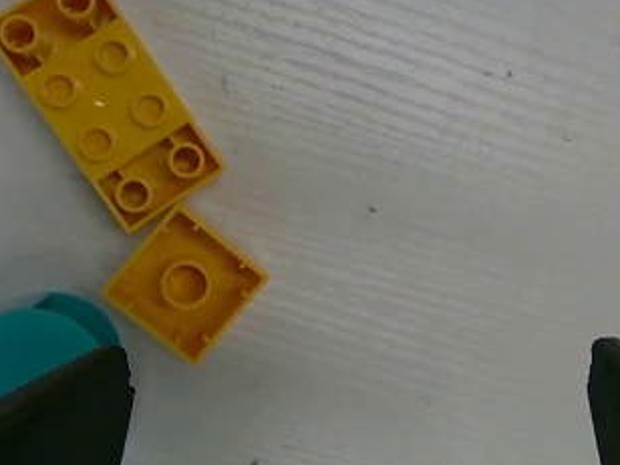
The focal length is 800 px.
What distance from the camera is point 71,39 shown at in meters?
0.213

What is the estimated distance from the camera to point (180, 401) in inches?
9.32

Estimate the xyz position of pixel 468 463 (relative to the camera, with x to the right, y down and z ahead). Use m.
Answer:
(0.051, 0.075, 0.250)

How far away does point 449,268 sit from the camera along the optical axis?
0.804 feet

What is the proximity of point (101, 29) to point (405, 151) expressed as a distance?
92 mm

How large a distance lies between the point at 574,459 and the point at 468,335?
2.29 inches

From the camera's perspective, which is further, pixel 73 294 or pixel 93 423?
pixel 73 294

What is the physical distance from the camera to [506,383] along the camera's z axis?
25.0 centimetres

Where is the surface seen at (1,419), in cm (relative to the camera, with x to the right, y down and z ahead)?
(-4.1, 2.5, 10.8)

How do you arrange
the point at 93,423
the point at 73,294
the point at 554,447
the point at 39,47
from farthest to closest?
the point at 554,447, the point at 73,294, the point at 39,47, the point at 93,423

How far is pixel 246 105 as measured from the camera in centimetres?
23.4

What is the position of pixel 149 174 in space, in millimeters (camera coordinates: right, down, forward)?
(-42, -15, 217)

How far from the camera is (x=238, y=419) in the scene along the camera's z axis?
0.239 meters

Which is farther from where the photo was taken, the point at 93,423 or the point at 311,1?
the point at 311,1

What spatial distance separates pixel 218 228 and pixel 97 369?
102 millimetres

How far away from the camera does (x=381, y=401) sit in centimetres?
24.5

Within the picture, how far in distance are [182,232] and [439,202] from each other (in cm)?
7.9

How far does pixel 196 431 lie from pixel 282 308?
0.044 metres

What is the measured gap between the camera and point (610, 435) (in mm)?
128

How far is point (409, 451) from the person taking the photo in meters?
0.247

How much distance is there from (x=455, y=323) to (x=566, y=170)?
0.060 metres

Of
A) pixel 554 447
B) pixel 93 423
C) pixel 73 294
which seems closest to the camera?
pixel 93 423
